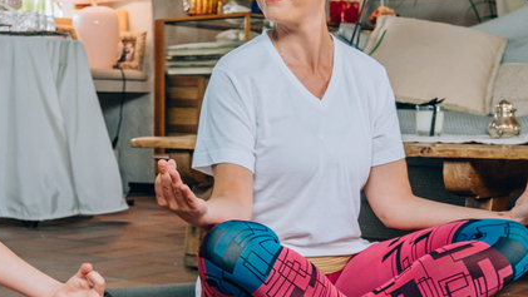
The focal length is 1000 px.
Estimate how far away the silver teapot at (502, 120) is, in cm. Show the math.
Endpoints: (502, 98), (502, 138)
Actual span ≈ 10.7 cm
Span in pixels = 138 − 98 = 40 px
Distance = focal length × actual span ÷ span in pixels = 1000 × 10.7 ÷ 40 = 267.5 cm
